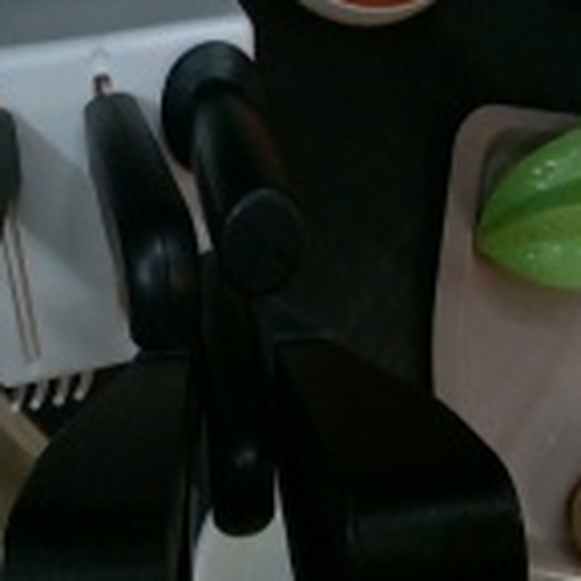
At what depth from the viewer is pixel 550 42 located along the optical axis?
298 millimetres

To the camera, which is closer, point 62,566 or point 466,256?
point 62,566

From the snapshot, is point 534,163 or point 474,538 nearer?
point 474,538

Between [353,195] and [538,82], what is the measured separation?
0.095 meters

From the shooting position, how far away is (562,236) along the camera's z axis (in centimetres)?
25.4

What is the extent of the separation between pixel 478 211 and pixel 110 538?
231 mm

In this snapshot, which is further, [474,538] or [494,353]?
[494,353]

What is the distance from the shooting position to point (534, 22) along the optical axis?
298 mm

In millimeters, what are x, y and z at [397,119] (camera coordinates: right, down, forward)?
(47, -57, 286)

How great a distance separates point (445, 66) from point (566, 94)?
0.056 meters

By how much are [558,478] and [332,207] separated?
0.126 meters

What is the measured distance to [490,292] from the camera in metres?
0.280

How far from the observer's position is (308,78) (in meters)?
0.280

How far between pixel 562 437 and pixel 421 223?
0.088m

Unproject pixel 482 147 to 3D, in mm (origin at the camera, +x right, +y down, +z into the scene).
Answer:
(80, -46, 277)

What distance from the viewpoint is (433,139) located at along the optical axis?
0.944 ft

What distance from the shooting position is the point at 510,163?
280mm

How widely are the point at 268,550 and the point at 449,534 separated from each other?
0.195 m

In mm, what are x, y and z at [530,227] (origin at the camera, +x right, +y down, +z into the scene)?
(92, -19, 255)

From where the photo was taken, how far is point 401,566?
0.074 m

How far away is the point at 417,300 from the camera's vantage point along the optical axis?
28.3cm
